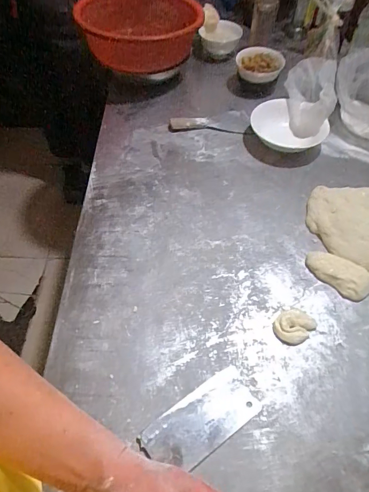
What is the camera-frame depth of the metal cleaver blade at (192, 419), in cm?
53.3
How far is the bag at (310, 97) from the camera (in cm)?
85.9
